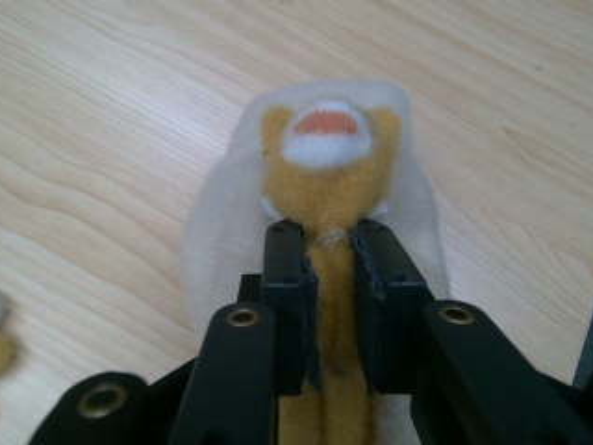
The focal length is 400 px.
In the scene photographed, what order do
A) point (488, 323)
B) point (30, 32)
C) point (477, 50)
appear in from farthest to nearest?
1. point (477, 50)
2. point (30, 32)
3. point (488, 323)

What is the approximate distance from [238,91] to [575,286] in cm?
21.1

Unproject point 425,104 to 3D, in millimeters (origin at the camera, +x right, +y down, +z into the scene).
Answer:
(77, -70, 240)

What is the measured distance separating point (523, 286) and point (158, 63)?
235 mm

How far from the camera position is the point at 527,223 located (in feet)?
0.726

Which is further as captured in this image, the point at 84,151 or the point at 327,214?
the point at 84,151

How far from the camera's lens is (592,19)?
0.276 m

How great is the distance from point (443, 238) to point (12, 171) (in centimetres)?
22.6

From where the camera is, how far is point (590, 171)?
236 millimetres

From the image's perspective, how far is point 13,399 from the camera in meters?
0.169

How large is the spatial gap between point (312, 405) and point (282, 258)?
0.037 meters

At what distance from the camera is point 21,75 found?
0.723 feet

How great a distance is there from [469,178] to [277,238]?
0.168 m

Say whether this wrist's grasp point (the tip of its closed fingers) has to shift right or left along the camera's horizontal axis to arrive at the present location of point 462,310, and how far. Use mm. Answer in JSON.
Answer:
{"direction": "right", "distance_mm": 22}

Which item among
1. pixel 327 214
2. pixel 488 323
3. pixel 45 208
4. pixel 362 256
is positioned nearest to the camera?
pixel 488 323

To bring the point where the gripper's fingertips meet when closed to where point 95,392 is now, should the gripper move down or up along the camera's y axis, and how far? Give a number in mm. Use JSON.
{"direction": "down", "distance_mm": 18}

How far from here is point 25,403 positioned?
6.64 inches

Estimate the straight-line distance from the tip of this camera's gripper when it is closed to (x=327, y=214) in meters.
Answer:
0.009

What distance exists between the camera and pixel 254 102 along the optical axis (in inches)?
8.83

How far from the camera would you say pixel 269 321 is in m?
0.068

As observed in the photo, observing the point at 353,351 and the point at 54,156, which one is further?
the point at 54,156

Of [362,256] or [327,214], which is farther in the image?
[327,214]

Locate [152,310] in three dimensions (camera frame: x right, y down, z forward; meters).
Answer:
(-0.067, 0.041, 0.187)

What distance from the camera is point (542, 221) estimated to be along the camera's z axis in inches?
8.77

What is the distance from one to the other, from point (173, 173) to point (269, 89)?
7.4 cm

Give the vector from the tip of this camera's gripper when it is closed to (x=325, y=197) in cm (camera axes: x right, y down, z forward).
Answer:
(0.1, -1.4, 0.3)

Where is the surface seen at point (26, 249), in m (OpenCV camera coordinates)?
(-0.129, 0.013, 0.189)
